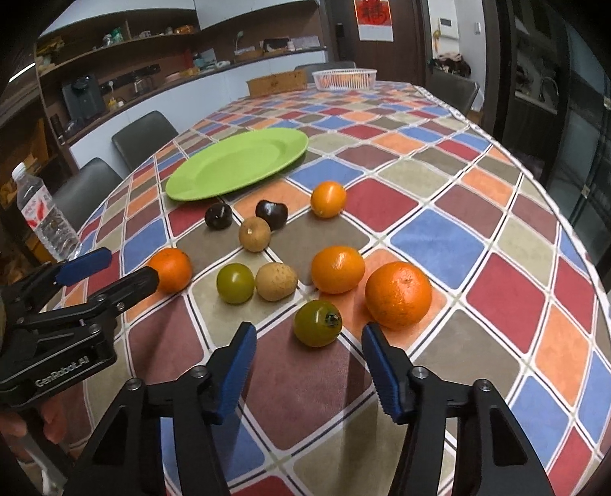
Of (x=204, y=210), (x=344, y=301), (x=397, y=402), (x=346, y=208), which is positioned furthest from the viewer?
(x=204, y=210)

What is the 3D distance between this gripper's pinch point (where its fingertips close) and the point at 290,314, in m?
0.027

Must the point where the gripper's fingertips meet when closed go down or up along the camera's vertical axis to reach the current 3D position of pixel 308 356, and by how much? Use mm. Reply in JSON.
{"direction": "down", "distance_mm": 19}

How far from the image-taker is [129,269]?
0.692ft

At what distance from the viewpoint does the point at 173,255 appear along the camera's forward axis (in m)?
0.166

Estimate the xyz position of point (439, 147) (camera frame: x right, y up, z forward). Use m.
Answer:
(0.203, 0.181, 0.294)

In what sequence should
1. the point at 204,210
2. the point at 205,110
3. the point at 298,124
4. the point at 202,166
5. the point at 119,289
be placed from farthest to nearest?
the point at 205,110 > the point at 298,124 > the point at 202,166 > the point at 204,210 > the point at 119,289

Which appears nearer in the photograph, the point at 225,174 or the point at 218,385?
the point at 218,385

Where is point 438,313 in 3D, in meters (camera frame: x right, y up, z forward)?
(0.085, -0.033, 0.136)

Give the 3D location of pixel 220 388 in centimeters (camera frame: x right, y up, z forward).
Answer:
(-3.1, -4.4, 7.0)

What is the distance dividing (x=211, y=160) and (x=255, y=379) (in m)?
0.354

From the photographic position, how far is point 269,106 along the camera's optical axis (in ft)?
2.033

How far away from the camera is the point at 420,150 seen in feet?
0.941

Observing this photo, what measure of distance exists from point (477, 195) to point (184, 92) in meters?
1.732

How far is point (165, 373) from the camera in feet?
0.429

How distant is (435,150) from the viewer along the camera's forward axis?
0.287m

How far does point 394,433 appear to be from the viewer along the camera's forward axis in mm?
95

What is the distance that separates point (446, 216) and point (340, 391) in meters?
0.178

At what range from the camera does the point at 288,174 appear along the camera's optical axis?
0.899ft

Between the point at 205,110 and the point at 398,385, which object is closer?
the point at 398,385

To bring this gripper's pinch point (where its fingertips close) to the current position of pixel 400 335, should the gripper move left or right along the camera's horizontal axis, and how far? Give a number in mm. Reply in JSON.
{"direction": "right", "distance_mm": 55}

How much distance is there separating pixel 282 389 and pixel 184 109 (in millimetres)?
1694

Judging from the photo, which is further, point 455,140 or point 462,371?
point 455,140

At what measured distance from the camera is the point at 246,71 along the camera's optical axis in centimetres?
146.3

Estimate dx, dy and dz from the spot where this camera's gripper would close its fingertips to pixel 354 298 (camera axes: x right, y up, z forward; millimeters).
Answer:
(29, 13, 24)

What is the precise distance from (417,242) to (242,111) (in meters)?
0.749

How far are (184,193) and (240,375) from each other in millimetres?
256
